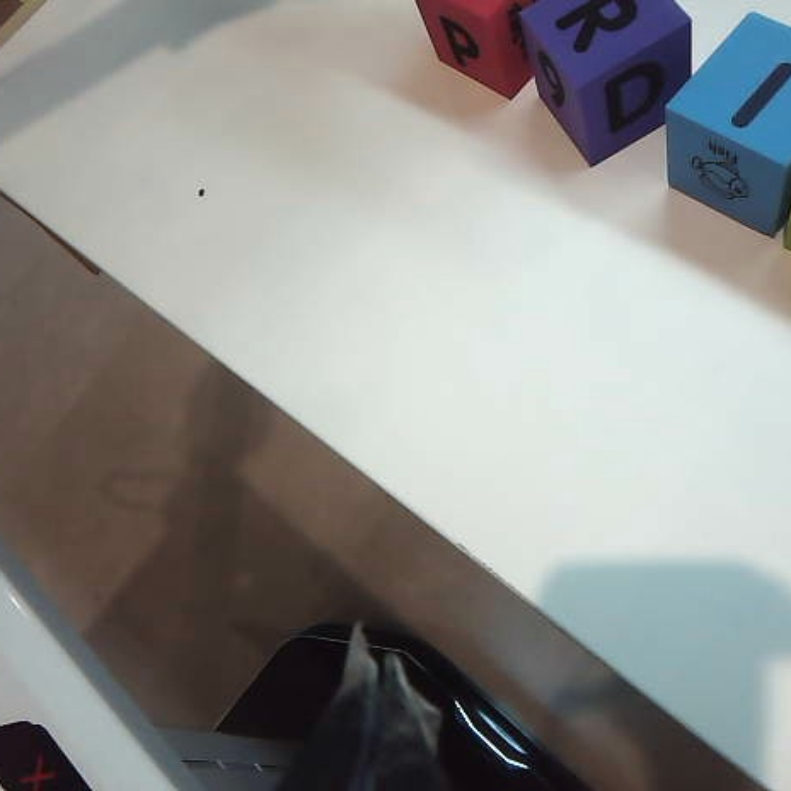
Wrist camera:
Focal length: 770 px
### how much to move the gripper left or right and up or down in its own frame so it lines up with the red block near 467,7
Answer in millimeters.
10 mm right, then 43 mm up.

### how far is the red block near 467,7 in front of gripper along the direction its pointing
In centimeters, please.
30.3 cm.

